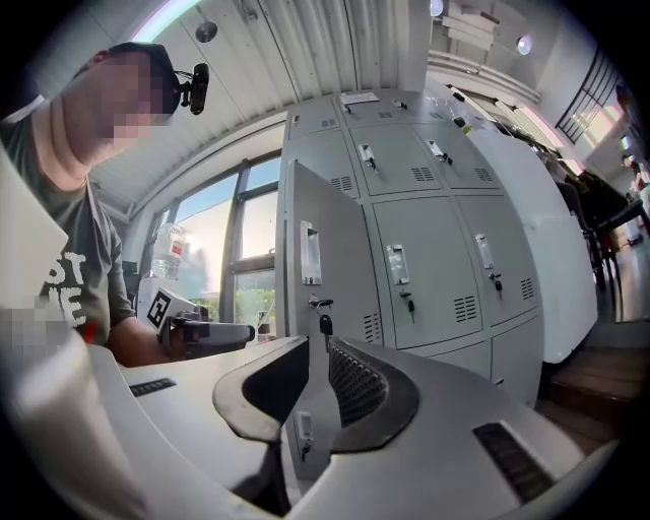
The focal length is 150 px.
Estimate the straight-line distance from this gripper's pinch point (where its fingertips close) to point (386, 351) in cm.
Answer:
5.1

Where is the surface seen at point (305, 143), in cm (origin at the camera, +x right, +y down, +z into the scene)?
(-8.8, -52.8, 59.8)

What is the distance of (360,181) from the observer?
48.2cm

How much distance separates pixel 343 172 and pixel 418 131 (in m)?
0.434

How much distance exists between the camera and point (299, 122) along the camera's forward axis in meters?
0.672

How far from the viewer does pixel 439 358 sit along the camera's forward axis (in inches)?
11.75

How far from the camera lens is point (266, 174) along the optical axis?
5.492ft

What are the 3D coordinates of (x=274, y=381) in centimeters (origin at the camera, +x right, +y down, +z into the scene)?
(-2.6, 6.5, 6.7)

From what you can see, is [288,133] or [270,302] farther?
[270,302]

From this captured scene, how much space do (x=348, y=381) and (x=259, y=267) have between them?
4.496 ft

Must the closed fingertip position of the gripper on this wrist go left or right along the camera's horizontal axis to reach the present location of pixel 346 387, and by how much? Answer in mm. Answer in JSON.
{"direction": "right", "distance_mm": 21}

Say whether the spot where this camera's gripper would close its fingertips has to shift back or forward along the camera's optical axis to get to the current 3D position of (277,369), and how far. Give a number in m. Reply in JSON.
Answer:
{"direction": "back", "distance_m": 0.035}

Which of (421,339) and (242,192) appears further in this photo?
(242,192)

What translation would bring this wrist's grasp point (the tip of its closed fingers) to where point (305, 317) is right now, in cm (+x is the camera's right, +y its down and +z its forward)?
(-2.0, 2.7, 9.8)

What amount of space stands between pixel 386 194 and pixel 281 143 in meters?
1.900

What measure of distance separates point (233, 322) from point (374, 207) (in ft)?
4.935

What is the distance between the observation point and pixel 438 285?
348mm

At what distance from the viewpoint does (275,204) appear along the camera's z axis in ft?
4.769

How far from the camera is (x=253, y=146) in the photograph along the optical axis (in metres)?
1.617

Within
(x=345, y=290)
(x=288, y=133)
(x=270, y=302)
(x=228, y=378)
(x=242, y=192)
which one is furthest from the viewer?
(x=242, y=192)

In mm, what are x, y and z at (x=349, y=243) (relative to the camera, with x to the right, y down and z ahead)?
(58, -38, 346)

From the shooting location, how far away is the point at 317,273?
24.4 cm

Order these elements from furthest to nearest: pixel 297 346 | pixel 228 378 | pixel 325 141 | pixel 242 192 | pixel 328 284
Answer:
pixel 242 192, pixel 325 141, pixel 328 284, pixel 297 346, pixel 228 378

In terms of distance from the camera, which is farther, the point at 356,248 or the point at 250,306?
the point at 250,306

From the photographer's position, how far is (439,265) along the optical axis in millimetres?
360

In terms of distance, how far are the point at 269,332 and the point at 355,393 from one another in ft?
3.676

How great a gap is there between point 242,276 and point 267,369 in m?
1.521
